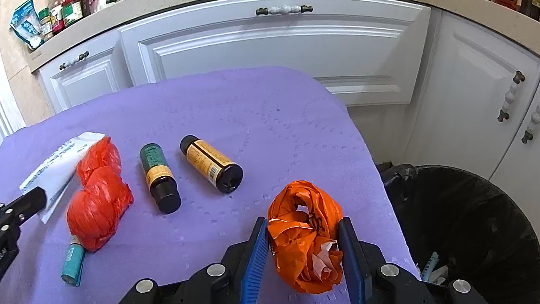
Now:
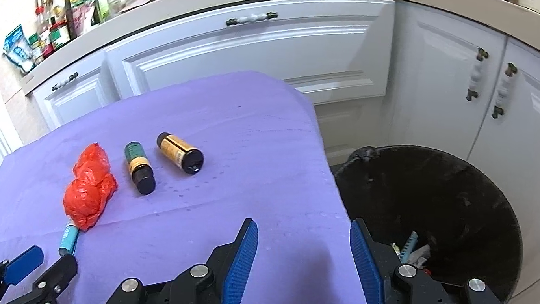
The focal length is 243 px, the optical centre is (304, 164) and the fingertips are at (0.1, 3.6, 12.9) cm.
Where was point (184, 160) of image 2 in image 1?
[220, 177]
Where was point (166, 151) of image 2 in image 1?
[194, 161]
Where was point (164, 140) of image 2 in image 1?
[191, 146]
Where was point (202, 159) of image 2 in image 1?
[241, 175]
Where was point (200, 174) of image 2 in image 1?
[237, 194]
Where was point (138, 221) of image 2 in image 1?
[160, 250]
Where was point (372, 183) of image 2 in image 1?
[405, 202]
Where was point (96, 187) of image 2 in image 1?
[111, 205]
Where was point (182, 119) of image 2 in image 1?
[209, 118]
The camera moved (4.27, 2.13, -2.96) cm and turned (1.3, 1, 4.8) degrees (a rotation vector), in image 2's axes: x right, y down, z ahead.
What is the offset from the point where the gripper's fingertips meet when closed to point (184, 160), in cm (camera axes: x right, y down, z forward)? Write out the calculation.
Match in image 1: (220, 177)
Lens distortion: too large to triangulate
Depth by eye ≈ 19.1 cm
Right of the camera ≈ -10.3 cm
Down from the camera ≈ -0.4 cm
From the fingertips = (right, down, depth) − fingertips = (-10.3, -0.4, 19.1) − (0.1, 3.6, 12.9) = (-10.4, -4.0, 6.2) cm
Between the fingers? no
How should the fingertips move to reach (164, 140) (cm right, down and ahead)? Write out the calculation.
Match in image 1: (191, 146)
Lens distortion: too large to triangulate
Depth by eye ≈ 21.2 cm
Right of the camera ≈ -14.0 cm
Down from the camera ≈ -2.4 cm
From the fingertips = (right, down, depth) − fingertips = (-14.0, -2.4, 21.2) − (0.1, 3.6, 12.9) = (-14.1, -6.0, 8.3) cm
Between the fingers? no
